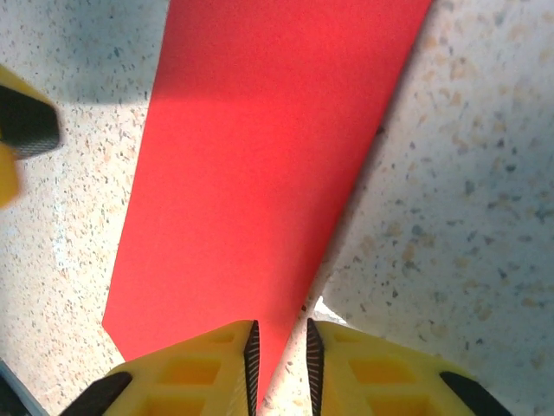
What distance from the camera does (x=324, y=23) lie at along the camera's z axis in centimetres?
9.4

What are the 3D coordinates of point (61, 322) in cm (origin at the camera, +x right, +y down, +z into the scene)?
(-14.7, 7.5, 22.7)

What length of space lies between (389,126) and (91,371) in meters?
0.225

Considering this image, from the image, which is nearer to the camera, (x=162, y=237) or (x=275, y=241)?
(x=275, y=241)

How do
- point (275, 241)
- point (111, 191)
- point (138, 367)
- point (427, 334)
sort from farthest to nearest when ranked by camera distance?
point (111, 191) → point (275, 241) → point (427, 334) → point (138, 367)

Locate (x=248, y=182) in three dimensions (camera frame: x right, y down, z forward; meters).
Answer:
(-0.010, -0.010, 0.116)

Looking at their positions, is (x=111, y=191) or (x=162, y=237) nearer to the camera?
(x=162, y=237)

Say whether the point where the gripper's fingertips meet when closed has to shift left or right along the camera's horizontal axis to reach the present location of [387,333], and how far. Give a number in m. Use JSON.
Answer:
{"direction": "right", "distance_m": 0.029}

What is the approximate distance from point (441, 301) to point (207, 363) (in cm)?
5.9

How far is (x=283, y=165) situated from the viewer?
107mm

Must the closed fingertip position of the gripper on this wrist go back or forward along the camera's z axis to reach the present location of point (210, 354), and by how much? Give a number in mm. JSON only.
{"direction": "back", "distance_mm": 22}

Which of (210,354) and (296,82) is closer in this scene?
(210,354)

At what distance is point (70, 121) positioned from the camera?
0.612ft

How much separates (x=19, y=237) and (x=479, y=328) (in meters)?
0.299

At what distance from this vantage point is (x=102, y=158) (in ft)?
0.562

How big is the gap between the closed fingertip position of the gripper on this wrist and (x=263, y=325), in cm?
2.8

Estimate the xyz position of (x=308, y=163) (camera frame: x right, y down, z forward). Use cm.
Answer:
(0.9, -1.4, 10.2)

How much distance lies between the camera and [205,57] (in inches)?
4.78

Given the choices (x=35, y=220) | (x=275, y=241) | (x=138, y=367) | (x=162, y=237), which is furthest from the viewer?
(x=35, y=220)

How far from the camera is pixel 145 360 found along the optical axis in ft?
0.223

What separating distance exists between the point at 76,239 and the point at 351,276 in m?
0.173

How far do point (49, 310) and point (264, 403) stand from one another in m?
0.192

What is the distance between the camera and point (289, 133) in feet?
0.343

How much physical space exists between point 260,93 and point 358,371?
0.084 metres

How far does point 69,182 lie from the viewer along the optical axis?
0.641 ft

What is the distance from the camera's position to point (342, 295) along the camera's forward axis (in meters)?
0.102

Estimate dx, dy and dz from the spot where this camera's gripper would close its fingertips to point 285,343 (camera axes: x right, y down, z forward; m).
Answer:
(0.001, 0.010, 0.022)
